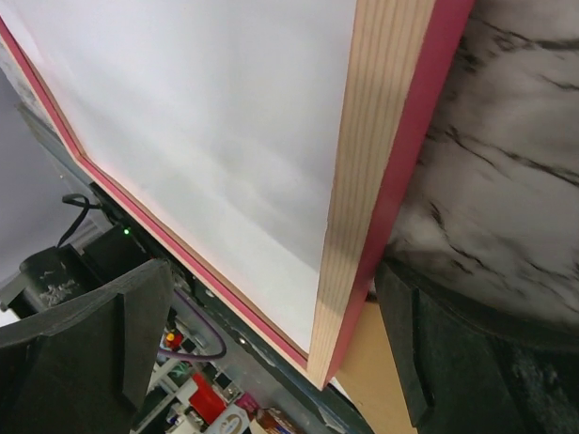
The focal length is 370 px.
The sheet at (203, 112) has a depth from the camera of 0.169 m.
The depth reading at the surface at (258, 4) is 0.109 m.
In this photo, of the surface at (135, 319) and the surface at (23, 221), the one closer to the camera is the surface at (135, 319).
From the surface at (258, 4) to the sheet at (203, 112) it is 0.069 m.
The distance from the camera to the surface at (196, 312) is 0.553 m.
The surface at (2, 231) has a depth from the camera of 0.630 m.
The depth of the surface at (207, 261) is 0.304 m.
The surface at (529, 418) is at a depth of 0.059 m.
